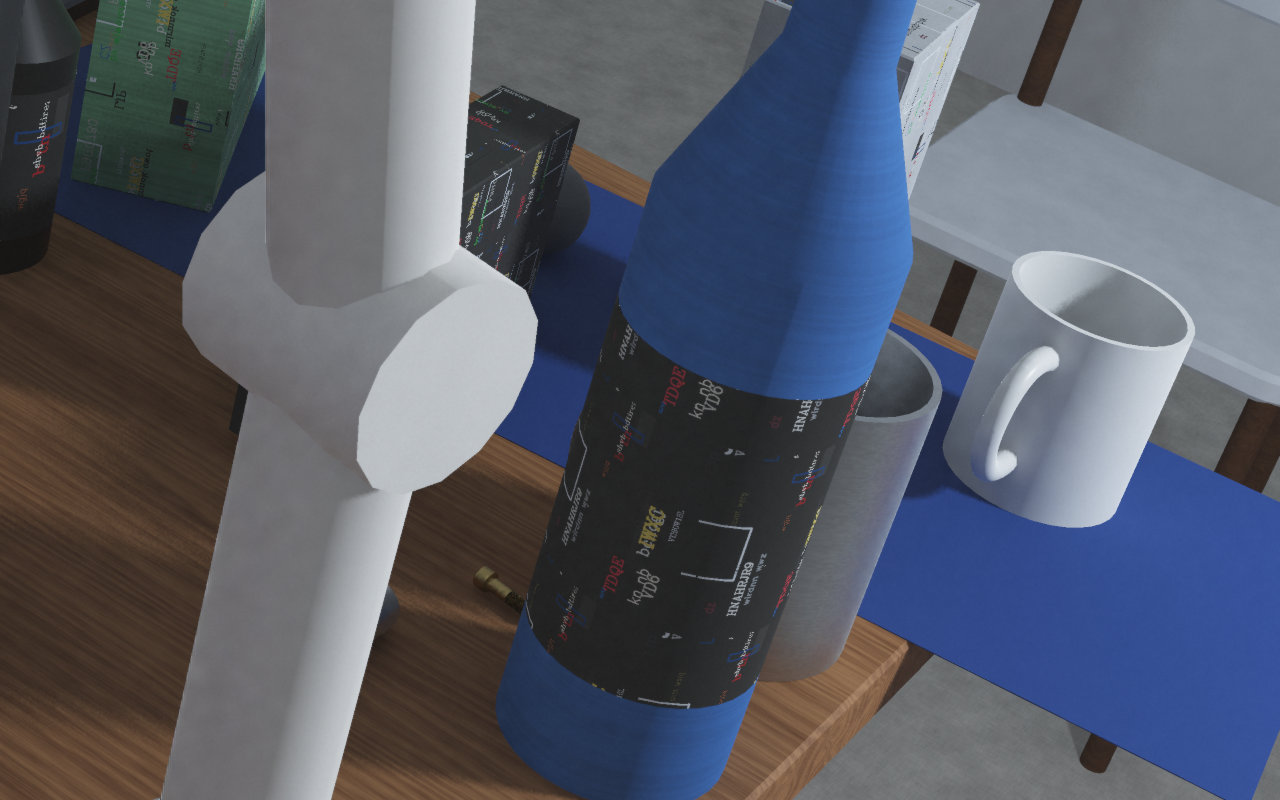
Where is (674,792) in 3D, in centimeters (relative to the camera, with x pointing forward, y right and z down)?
(70.6, 1.1, 12.0)

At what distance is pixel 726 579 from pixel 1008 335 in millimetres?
280

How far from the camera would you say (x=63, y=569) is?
0.729m

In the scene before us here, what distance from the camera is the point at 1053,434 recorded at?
90.1cm

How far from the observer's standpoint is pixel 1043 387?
89.5 centimetres

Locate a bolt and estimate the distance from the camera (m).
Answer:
[497, 588], 0.774 m

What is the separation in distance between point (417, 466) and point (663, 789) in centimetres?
23.6

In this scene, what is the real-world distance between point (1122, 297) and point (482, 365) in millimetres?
505

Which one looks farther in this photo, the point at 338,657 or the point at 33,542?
the point at 33,542

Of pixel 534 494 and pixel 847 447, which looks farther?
pixel 534 494

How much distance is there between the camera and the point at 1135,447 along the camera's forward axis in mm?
915

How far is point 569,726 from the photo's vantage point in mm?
694

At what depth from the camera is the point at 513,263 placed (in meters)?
0.916

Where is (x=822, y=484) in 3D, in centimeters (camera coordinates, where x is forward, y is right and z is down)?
(66.4, 5.2, 2.4)

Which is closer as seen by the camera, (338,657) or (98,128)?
(338,657)

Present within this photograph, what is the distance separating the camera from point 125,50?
0.917 metres

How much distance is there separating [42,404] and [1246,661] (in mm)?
452

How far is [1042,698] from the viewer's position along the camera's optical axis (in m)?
0.814
